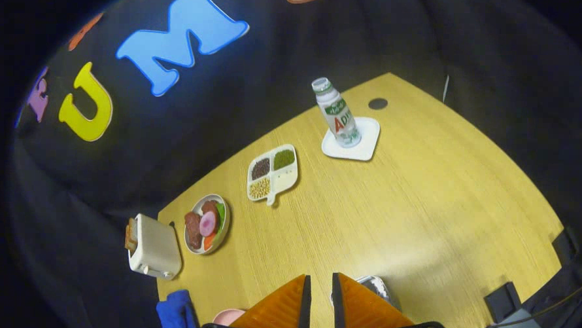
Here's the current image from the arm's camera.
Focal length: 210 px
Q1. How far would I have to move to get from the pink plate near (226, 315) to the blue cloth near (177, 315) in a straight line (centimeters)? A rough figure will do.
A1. about 18 centimeters

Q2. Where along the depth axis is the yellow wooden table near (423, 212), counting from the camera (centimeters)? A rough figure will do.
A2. about 33 centimeters

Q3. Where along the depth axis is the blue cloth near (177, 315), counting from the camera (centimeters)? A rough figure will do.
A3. about 37 centimeters

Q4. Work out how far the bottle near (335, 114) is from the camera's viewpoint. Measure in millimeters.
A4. about 450 millimeters

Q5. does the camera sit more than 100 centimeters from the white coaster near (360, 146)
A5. nope

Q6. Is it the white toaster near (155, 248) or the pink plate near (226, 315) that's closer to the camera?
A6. the pink plate

